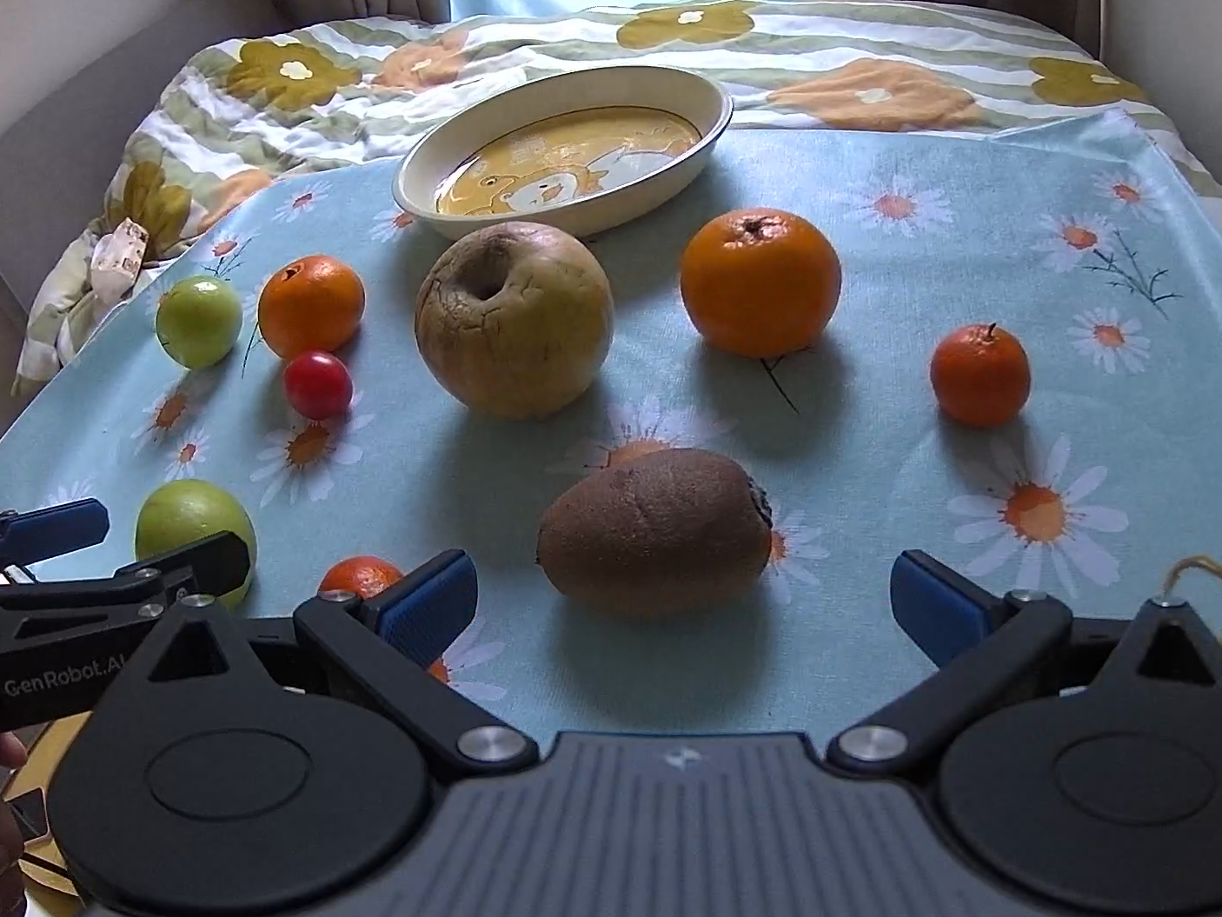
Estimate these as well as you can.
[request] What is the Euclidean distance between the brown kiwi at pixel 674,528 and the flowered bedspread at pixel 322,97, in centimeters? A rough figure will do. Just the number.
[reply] 133
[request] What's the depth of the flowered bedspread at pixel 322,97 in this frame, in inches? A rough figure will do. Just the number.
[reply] 42
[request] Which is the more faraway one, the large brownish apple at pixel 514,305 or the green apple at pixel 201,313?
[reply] green apple
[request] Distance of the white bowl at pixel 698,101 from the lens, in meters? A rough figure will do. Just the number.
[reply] 0.36
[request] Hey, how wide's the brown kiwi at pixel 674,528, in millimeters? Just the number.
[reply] 44
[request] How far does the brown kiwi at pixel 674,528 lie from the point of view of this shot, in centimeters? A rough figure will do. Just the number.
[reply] 17
